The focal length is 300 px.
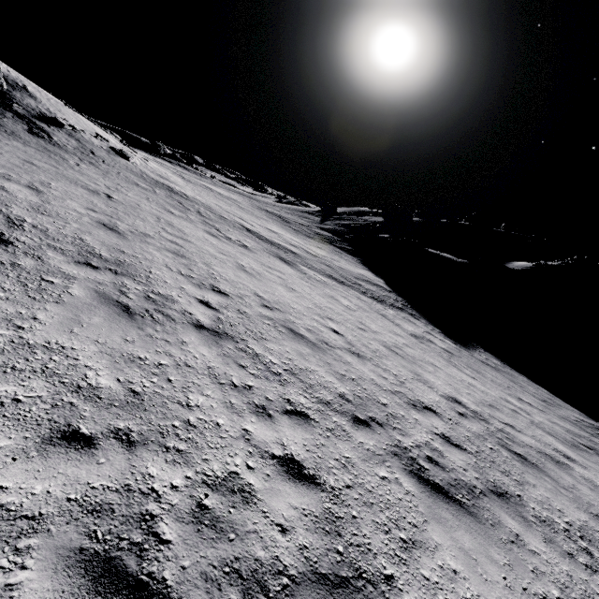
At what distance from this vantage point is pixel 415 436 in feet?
18.7

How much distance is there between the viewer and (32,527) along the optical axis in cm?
207

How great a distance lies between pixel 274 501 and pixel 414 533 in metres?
1.85

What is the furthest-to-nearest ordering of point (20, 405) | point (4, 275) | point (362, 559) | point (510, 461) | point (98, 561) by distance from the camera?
point (510, 461), point (4, 275), point (362, 559), point (20, 405), point (98, 561)

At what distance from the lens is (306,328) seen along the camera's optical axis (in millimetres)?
8219

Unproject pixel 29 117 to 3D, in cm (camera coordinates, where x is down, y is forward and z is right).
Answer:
(-994, 1636, -1475)

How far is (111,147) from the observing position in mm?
20578

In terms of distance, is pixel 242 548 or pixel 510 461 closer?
pixel 242 548

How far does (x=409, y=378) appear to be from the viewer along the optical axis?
8.49 m

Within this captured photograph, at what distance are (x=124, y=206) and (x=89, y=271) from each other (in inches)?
256

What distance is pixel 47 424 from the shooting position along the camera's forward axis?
2736 millimetres

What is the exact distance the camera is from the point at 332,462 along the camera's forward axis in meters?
4.03

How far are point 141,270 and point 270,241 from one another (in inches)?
589

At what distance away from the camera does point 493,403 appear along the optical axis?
1003cm

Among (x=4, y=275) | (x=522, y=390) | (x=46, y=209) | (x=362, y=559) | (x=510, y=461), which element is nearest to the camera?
(x=362, y=559)

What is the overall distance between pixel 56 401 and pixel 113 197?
10.7m

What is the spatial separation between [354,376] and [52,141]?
61.2 ft

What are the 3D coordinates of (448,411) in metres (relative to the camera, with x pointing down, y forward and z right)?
(2.86, 7.65, 3.81)

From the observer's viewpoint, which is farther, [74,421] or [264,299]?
[264,299]

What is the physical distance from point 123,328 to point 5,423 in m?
2.04

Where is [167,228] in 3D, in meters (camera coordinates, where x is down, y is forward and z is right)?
(-2.56, 10.86, -4.80)

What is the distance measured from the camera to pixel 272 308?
8.45 m
